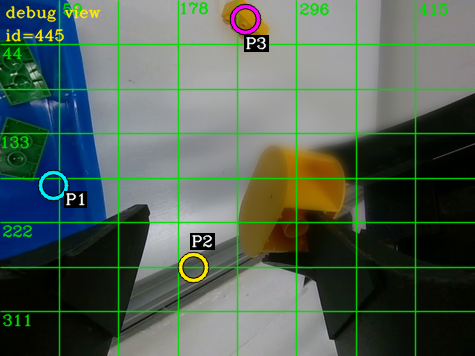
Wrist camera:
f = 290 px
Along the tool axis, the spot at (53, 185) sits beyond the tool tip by 9 centimetres.
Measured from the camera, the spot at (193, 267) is 42 centimetres away.
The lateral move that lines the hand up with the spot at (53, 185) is 17 centimetres left.
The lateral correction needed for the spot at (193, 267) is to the left.
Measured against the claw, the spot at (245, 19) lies right.
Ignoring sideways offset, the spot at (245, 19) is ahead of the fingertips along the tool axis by 33 centimetres.
